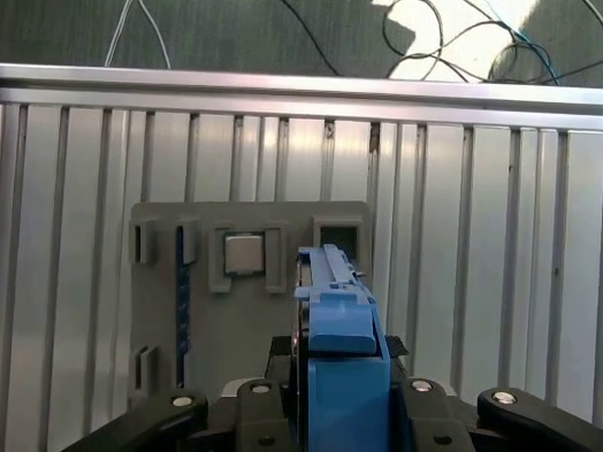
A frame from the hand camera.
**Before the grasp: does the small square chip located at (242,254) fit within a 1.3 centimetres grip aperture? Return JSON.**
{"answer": false}

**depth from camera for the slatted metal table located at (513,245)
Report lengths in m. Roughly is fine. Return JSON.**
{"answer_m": 0.39}

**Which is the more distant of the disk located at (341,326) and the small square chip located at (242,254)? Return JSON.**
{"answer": "small square chip"}

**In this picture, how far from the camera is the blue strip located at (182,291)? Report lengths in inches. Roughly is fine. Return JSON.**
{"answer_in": 15}

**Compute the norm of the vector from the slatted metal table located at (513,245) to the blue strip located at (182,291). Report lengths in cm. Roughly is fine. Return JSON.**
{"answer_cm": 28}

